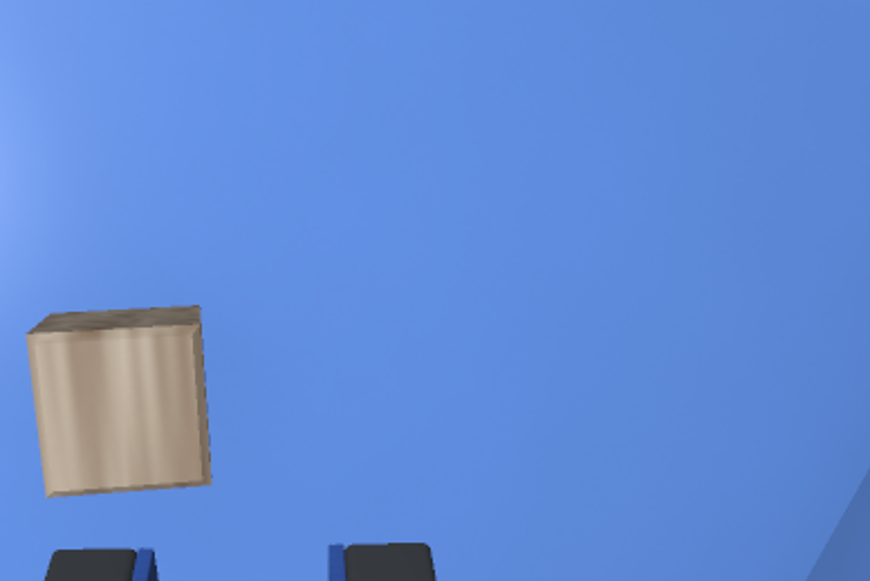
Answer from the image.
Distance from the fingertips to the spot at pixel (285, 360): 2 in.
Aligning the TCP with the cube seen at (119, 400) requires a shift to the left.
Along the tool axis, the tray seen at (427, 312) sits beyond the tool tip by 2 in.
The Euclidean distance from the gripper fingertips to the spot at pixel (480, 106) is 4 in.
The camera is separated from the cube seen at (119, 400) by 5 in.
